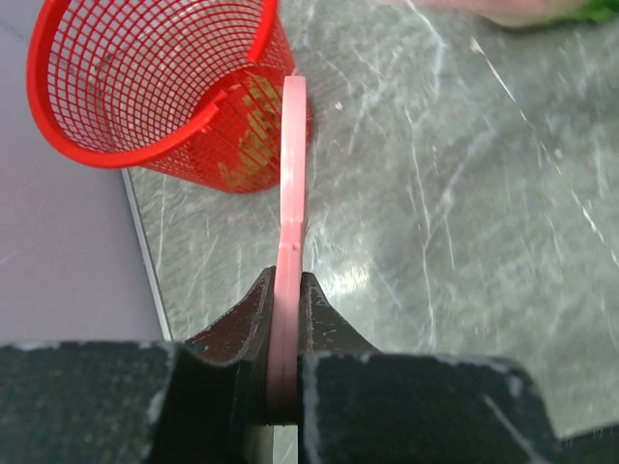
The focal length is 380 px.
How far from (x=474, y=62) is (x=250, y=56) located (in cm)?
30.5

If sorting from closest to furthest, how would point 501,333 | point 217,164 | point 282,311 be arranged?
point 282,311 < point 217,164 < point 501,333

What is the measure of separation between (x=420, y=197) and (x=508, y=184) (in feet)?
0.309

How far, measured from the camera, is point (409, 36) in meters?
0.479

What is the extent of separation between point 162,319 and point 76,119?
0.279 m

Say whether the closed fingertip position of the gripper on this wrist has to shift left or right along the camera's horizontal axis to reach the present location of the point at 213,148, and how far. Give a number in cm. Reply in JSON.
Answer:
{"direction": "left", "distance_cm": 7.6}

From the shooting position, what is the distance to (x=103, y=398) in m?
0.032

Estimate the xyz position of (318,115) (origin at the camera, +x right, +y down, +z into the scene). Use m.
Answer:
(0.014, -0.157, 0.499)

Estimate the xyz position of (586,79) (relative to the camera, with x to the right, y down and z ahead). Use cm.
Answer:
(30.3, -16.9, 40.8)

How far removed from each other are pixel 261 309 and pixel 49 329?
0.401 meters

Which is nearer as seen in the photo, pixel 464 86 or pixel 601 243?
pixel 601 243

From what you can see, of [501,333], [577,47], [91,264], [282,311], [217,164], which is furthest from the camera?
[91,264]

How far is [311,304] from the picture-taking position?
0.343 feet

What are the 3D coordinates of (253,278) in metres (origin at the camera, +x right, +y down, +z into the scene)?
(-0.069, 0.057, 0.484)

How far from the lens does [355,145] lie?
475 mm

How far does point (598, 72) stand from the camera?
40.5 centimetres

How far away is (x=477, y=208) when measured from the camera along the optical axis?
418mm

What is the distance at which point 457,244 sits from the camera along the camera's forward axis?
418mm

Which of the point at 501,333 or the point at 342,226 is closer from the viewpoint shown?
the point at 501,333

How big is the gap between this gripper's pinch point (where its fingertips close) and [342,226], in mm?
317

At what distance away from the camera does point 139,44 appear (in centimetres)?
44.9

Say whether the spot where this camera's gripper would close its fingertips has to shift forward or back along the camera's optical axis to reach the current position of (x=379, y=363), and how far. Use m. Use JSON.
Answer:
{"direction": "back", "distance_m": 0.115}

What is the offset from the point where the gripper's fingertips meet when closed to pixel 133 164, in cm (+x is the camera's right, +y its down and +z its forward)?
(-12.9, -7.2, 14.3)

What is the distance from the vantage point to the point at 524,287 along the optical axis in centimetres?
39.0

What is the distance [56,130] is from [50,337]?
0.700 ft

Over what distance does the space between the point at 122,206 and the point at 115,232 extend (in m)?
0.059

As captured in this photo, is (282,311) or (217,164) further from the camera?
(217,164)
